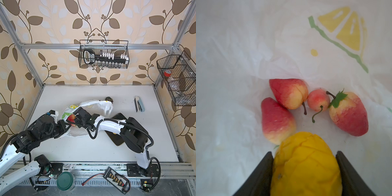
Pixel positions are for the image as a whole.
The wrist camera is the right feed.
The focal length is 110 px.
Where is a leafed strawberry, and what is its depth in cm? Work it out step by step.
Location: (349, 115)
Edges: (339, 103), (367, 130)
Apparent size = √((367 − 339)² + (130 − 103)²) = 39 px
True size ≈ 6.1 cm
Depth = focal length × true size ÷ apparent size = 110 × 6.1 ÷ 39 = 17.2 cm
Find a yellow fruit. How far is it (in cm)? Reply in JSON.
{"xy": [305, 169], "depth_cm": 6.6}
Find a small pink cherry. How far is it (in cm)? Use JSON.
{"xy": [318, 100], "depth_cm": 17.9}
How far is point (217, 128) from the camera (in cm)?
19.5
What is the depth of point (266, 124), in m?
0.160
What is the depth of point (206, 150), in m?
0.184
